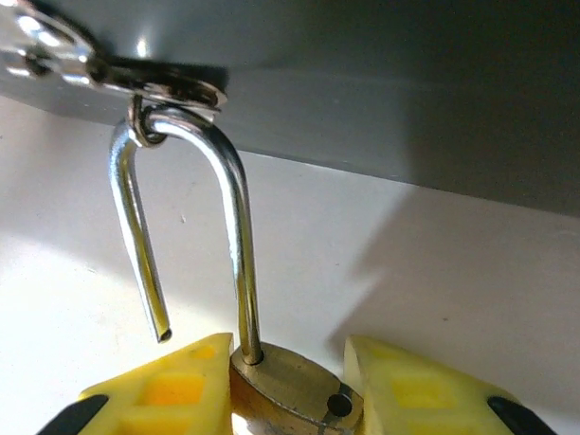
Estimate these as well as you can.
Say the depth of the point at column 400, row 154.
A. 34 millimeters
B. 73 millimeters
B
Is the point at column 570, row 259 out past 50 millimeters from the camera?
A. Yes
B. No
A
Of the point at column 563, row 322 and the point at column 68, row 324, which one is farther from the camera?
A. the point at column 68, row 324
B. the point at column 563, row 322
A
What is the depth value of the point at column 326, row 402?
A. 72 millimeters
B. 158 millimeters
A
